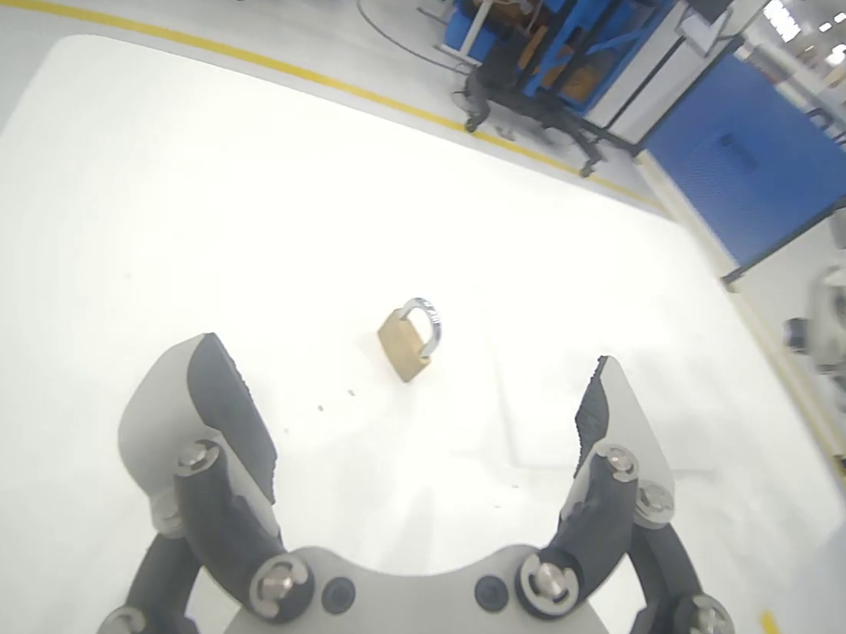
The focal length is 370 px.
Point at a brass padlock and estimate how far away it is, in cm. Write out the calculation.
Location: (404, 348)
Opposite edges: (395, 309), (429, 361)
Span in the image = sqrt((429 - 395)^2 + (361 - 309)^2) = 62 px
Physical span ≈ 4.2 cm
Depth = focal length * physical span / span in the image = 370 * 4.2 / 62 = 25.1 cm
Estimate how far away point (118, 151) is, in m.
0.26
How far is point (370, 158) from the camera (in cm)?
38.9
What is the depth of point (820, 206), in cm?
222.5
